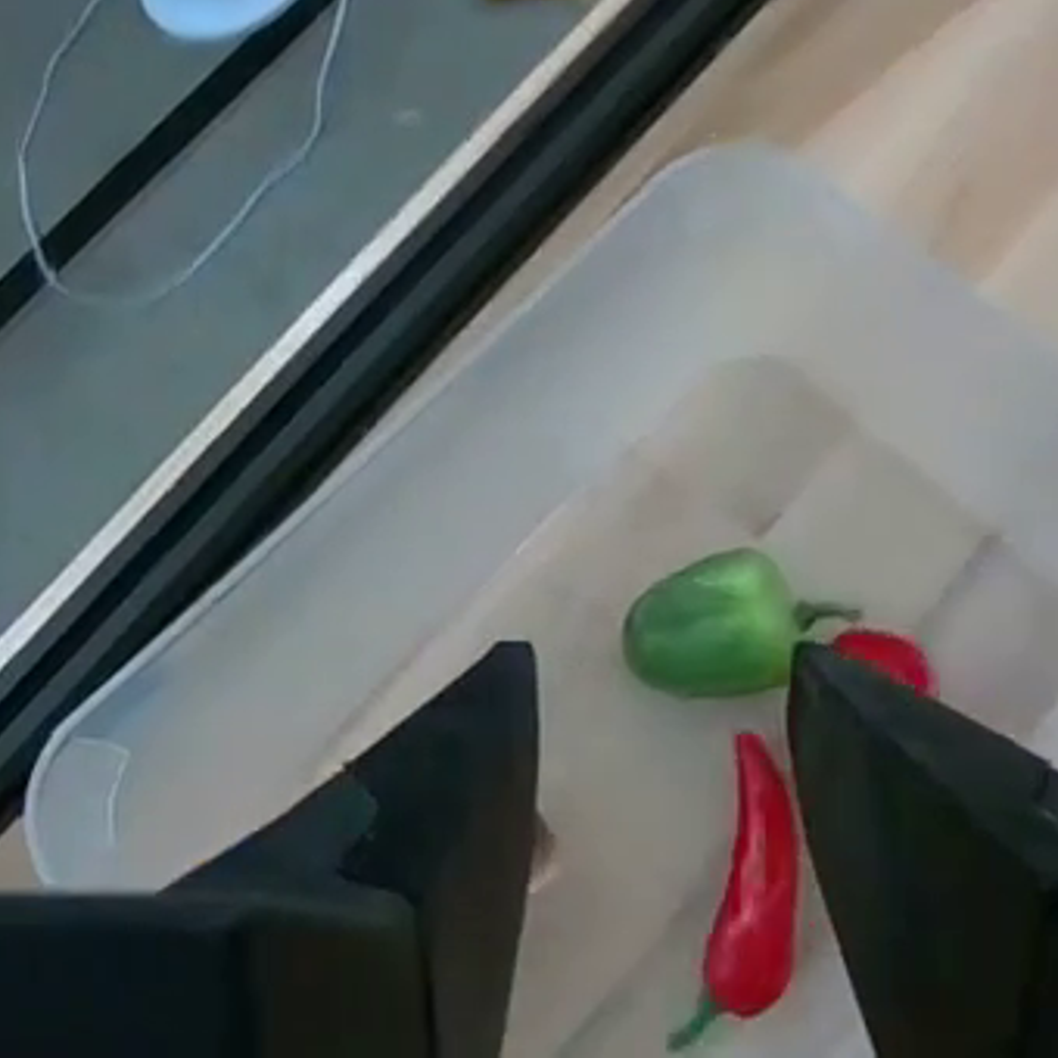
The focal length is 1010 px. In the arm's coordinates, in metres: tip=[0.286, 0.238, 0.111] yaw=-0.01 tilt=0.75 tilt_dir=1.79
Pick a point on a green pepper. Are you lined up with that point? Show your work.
Green pepper: pixel (707, 623)
Going straight down, the gripper lands at: (740, 790)
Gap right in the picture: about -0.002 m
Gap up in the picture: about 0.029 m
Picture right, in the arm's axes = (cos(yaw), sin(yaw)) = (cos(-0.01), sin(-0.01)) = (1.000, -0.010)
Picture up, in the arm's axes = (-sin(yaw), cos(yaw)) = (0.010, 1.000)
Move = gap right * picture right + gap up * picture up = -0.002 * (1.000, -0.010) + 0.029 * (0.010, 1.000) = (-0.002, 0.029) m
Goal = tip + move = (0.286, 0.238) + (-0.002, 0.029) = (0.284, 0.267) m
Length of the move = sqrt((-0.002)^2 + 0.029^2) = 0.029 m
Lined up (within 0.02 m)? 0.029 >= 0.02, so no
